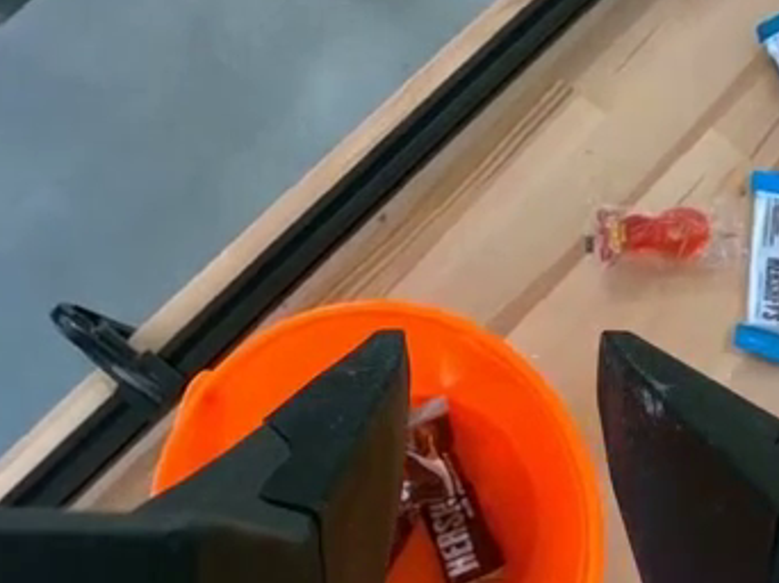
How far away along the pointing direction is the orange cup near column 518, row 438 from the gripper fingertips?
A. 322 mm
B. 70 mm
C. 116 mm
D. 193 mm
C
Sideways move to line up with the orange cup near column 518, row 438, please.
Right: 15 mm.
